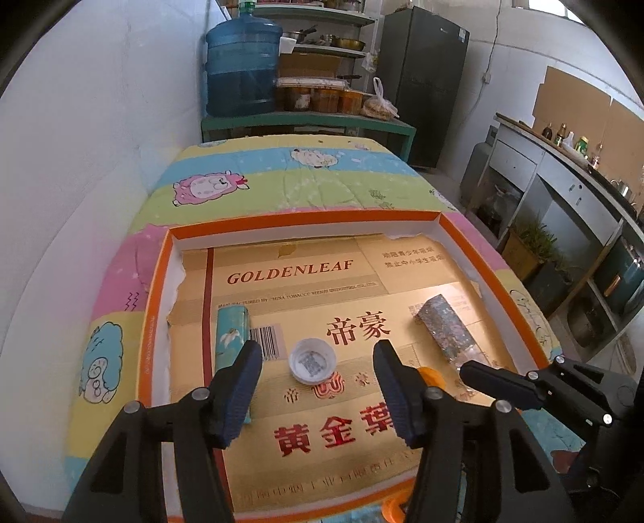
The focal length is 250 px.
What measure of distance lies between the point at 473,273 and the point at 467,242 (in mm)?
34

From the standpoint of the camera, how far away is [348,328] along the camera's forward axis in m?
0.180

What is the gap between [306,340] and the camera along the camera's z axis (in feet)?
0.516

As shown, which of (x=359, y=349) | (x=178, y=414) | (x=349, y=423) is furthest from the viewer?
(x=359, y=349)

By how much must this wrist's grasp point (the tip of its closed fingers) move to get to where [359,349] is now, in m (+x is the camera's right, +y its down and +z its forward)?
(0.029, 0.014, 0.040)

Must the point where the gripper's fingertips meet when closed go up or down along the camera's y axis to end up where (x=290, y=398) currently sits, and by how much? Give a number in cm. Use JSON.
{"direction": "down", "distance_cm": 3.9}

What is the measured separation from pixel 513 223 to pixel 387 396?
1360 mm

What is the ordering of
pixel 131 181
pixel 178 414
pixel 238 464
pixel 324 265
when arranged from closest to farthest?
pixel 178 414 < pixel 238 464 < pixel 324 265 < pixel 131 181

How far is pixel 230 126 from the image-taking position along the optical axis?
2.227 feet

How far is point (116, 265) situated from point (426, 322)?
313 mm

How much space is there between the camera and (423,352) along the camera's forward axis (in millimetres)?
172

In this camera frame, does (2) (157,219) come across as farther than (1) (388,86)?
No

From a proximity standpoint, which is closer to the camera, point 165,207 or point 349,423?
point 349,423

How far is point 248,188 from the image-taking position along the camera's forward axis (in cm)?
32.1

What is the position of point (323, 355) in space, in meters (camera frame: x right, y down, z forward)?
(0.003, 0.048, 0.155)

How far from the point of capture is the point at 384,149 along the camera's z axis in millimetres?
530

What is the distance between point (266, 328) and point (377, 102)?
0.974 metres

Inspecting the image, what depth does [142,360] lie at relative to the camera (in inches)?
4.56

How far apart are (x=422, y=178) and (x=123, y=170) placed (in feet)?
1.674

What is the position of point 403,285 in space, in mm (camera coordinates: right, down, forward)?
(77, 4, 215)

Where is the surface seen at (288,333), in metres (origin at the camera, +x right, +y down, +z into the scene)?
(-0.022, 0.038, 0.172)

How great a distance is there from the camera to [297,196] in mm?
314

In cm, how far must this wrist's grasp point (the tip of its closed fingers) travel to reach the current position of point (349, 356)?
4.5

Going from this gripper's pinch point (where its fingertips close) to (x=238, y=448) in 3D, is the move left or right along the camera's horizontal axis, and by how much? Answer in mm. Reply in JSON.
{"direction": "left", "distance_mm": 47}

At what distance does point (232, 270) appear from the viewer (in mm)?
209

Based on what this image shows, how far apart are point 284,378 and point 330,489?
7.9 centimetres

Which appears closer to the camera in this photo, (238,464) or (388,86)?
(238,464)
